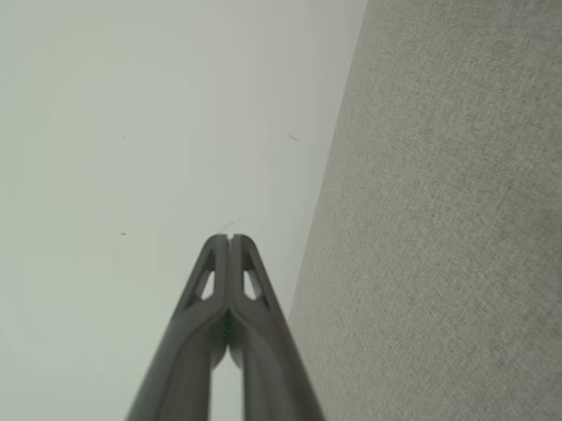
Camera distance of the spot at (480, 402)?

~17.0 centimeters

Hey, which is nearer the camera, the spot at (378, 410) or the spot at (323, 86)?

the spot at (378, 410)

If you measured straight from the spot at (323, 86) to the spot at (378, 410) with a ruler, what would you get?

~43.0 centimeters

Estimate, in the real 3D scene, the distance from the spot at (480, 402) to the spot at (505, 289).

~4.9 centimeters

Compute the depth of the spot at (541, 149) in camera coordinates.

~15.5 centimeters

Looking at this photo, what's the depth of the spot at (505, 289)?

~16.4 centimeters

